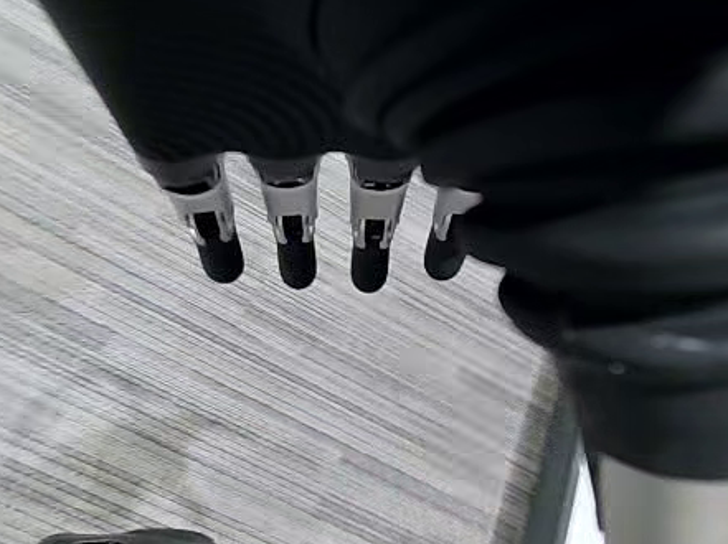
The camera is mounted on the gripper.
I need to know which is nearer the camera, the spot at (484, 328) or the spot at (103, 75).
The spot at (103, 75).
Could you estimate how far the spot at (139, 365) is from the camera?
599 millimetres.
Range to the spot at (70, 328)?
592 millimetres.
